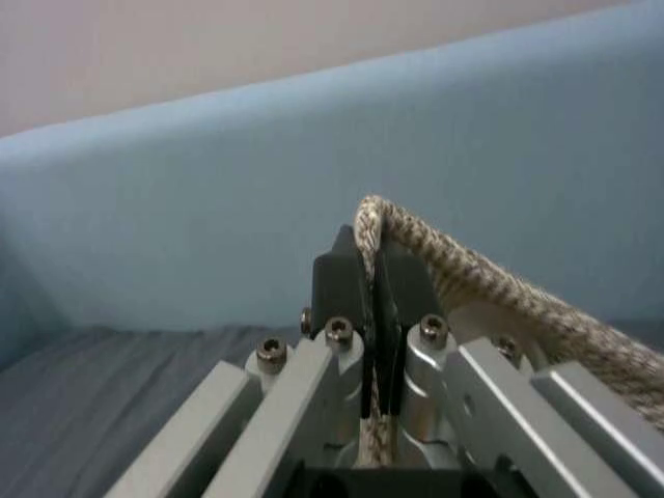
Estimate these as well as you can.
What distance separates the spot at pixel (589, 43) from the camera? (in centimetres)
about 46.2 centimetres
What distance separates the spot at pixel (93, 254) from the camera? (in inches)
about 29.5 inches
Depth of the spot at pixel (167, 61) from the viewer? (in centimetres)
about 72.3 centimetres
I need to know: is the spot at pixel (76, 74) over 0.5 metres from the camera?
yes
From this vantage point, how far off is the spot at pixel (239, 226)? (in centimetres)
about 66.6 centimetres
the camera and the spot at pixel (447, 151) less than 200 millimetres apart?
no
